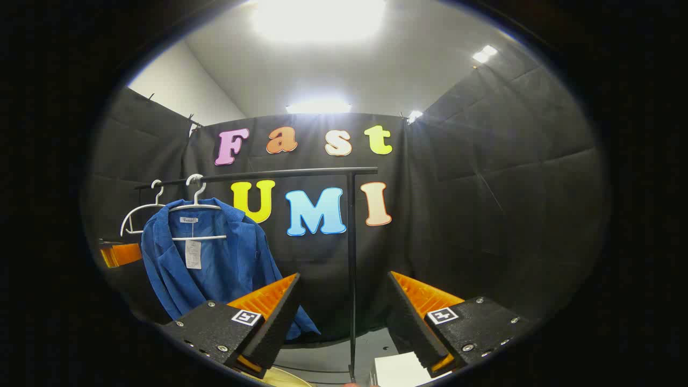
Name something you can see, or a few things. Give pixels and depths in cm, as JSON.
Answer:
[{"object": "jacket", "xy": [215, 263], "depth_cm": 33.0}]

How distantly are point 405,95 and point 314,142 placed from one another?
2080 millimetres

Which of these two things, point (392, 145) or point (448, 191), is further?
point (392, 145)

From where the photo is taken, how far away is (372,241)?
36.94 inches

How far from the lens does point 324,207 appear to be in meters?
0.96

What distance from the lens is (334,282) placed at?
2.876 feet

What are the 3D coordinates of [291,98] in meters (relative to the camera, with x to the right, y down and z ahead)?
(-0.860, -1.783, 2.194)

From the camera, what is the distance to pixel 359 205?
97.1 cm

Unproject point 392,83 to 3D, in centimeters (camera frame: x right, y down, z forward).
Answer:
(66.3, -182.6, 182.6)

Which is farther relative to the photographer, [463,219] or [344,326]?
[344,326]

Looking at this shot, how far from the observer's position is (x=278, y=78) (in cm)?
165.4

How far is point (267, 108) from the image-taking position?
2341 mm

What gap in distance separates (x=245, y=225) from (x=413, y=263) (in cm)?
87.8

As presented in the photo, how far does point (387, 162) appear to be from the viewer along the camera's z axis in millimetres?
1043

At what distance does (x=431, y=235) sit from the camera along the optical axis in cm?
77.8

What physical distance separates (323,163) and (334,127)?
0.31 meters

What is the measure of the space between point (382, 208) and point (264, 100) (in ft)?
8.70
